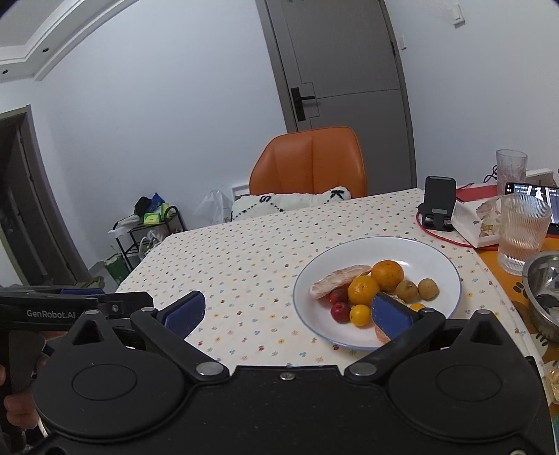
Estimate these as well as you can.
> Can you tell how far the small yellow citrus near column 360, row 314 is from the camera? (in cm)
27.6 cm
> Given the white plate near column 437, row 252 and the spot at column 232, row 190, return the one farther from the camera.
The spot at column 232, row 190
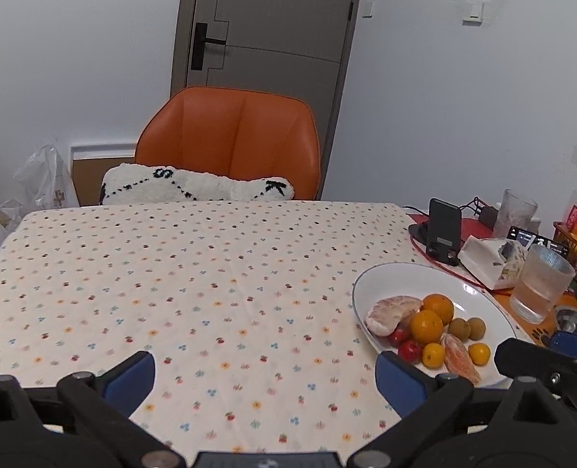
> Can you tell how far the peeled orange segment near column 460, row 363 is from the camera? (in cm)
32.5 cm
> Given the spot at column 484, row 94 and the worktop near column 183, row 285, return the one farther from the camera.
The spot at column 484, row 94
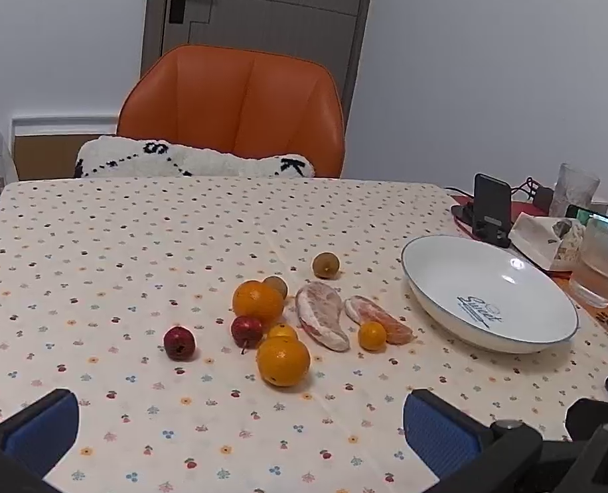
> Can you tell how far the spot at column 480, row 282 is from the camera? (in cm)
55.9 cm
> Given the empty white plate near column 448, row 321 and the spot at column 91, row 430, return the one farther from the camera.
The empty white plate near column 448, row 321
